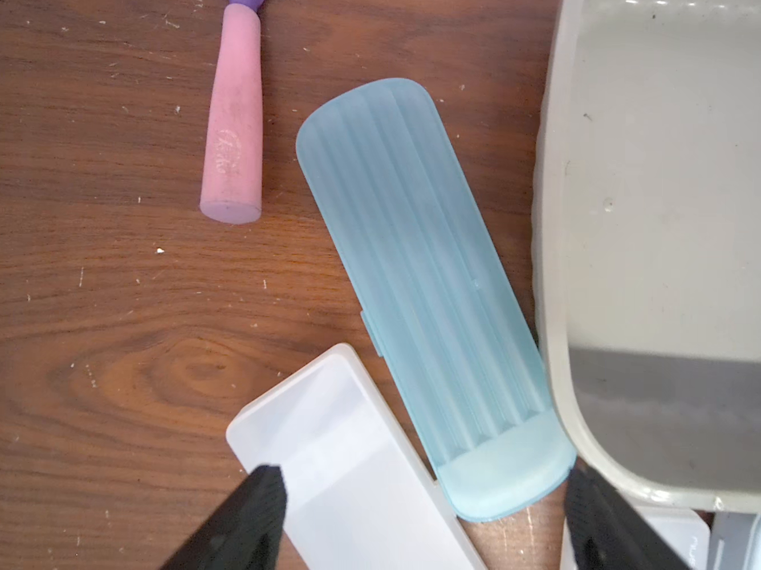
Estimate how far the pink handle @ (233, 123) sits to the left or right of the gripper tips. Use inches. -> 4in left
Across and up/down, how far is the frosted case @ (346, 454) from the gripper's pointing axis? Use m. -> 0.04m left / 0.09m down
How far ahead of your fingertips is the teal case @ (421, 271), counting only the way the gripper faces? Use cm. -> 12cm
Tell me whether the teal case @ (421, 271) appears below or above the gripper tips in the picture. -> above
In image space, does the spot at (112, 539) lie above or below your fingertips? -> below
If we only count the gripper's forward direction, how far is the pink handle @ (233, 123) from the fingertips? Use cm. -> 13cm
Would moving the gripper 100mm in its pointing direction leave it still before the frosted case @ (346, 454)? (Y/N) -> N
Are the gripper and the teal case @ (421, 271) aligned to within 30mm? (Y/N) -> Y
